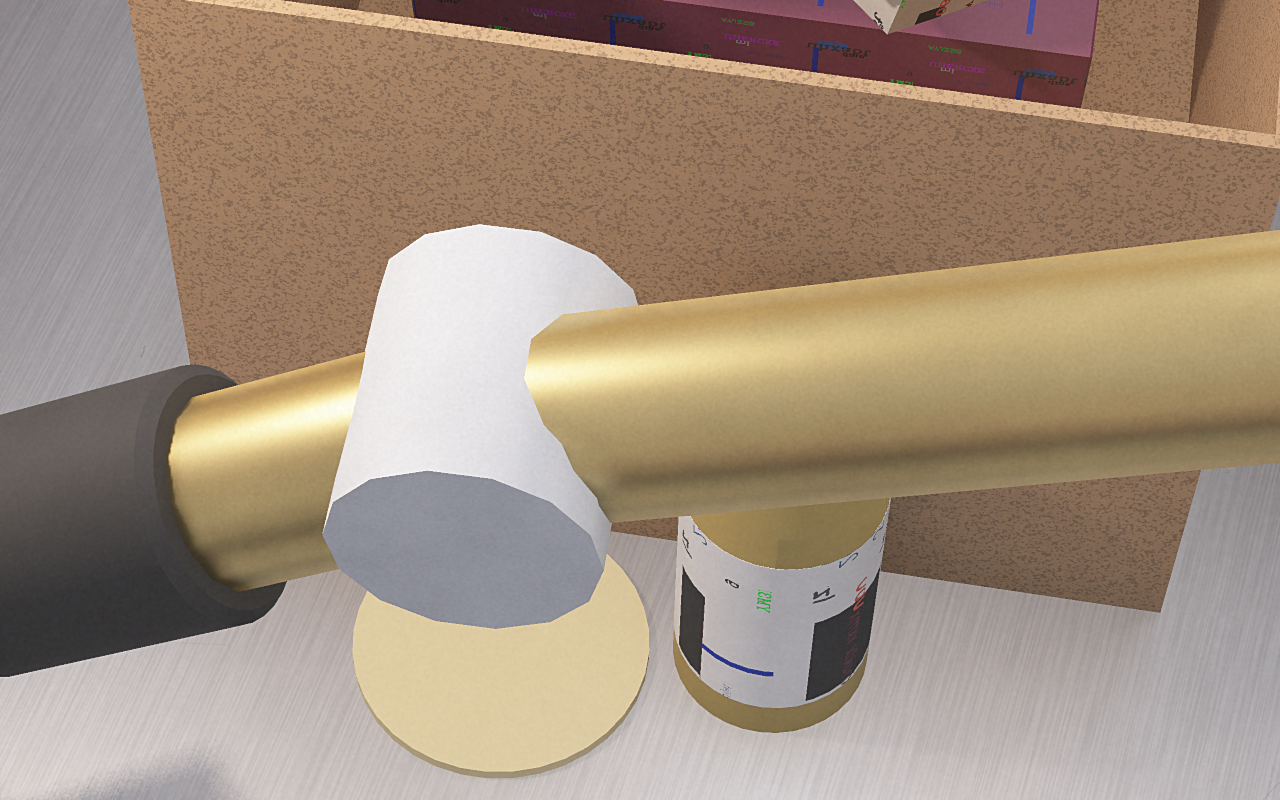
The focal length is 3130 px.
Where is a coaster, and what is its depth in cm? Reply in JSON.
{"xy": [504, 681], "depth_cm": 94.0}
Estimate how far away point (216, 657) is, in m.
0.948
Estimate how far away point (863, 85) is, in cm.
79.4
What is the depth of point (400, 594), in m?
0.682
